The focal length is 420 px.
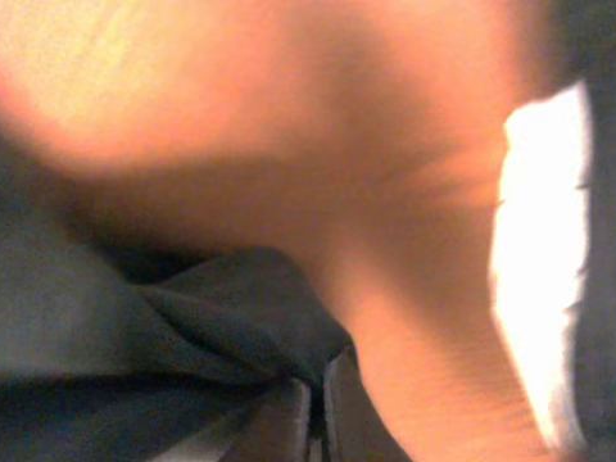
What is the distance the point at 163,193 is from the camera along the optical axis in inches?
9.77

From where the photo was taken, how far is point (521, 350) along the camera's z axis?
0.906 ft

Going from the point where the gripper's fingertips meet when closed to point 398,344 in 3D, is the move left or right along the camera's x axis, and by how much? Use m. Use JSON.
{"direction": "right", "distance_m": 0.055}

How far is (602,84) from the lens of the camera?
0.297 m

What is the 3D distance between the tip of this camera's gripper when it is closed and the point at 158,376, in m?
0.145

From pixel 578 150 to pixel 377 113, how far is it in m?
0.145

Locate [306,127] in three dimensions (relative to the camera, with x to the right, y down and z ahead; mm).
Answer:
(-1, -67, 271)

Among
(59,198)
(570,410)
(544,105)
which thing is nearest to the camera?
(59,198)

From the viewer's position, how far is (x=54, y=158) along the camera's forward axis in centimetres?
23.9

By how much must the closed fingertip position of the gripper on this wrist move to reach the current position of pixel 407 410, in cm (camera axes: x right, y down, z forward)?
(6.0, 7.8, 16.4)

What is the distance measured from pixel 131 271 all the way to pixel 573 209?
0.287 metres

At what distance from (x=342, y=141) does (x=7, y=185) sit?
0.640ft

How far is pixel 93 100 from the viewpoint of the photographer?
0.247 metres

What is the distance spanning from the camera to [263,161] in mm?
263

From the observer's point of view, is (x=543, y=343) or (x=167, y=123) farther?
(x=543, y=343)

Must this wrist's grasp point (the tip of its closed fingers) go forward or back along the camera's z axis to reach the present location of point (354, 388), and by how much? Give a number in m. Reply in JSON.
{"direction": "back", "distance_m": 0.021}

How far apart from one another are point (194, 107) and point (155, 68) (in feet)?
0.109

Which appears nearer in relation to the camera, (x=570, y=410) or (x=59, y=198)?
(x=59, y=198)

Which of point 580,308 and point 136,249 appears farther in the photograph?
point 580,308

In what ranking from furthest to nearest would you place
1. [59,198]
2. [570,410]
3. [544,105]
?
1. [544,105]
2. [570,410]
3. [59,198]

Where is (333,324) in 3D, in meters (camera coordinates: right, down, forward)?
(0.015, 0.056, 0.249)

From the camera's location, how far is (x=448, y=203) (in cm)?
28.4

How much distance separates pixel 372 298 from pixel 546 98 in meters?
0.196

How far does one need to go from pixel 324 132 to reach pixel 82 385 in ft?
0.647

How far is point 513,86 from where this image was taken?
1.003 feet

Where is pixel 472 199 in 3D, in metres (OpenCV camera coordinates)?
(0.115, -0.022, 0.288)

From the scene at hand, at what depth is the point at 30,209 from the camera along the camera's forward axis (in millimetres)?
229
